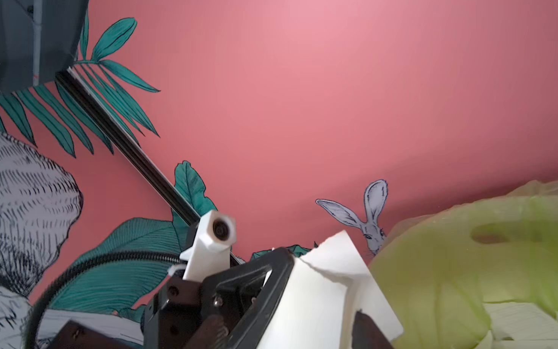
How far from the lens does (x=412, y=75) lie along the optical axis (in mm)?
374

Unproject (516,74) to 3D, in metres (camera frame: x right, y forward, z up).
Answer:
(0.302, 0.317, 0.118)

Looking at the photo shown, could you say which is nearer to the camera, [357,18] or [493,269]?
[493,269]

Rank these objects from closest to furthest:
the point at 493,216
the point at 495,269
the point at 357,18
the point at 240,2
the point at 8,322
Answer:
the point at 493,216 → the point at 495,269 → the point at 357,18 → the point at 240,2 → the point at 8,322

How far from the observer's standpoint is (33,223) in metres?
0.601

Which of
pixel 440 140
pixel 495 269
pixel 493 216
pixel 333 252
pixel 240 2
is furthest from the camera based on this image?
pixel 240 2

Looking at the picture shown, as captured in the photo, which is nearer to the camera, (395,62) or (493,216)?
(493,216)

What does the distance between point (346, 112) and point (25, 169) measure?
75.5 cm

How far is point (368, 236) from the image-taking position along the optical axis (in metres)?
0.567

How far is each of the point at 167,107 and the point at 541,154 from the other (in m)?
0.728

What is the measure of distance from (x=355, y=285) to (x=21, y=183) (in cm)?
80.5

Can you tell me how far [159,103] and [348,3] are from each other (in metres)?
0.505

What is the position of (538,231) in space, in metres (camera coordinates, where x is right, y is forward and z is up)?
(0.245, 0.234, -0.050)

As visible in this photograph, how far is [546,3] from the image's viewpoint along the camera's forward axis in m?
0.276

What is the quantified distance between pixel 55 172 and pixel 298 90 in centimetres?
65.2

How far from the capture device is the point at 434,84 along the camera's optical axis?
0.366 metres

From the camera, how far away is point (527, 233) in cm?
24.2

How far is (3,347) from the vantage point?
51.6 cm

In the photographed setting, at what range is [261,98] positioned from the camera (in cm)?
51.5

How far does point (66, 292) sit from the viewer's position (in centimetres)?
59.9

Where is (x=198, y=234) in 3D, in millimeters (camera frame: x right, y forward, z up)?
(-77, 247, -54)

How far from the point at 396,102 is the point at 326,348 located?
1.219 feet
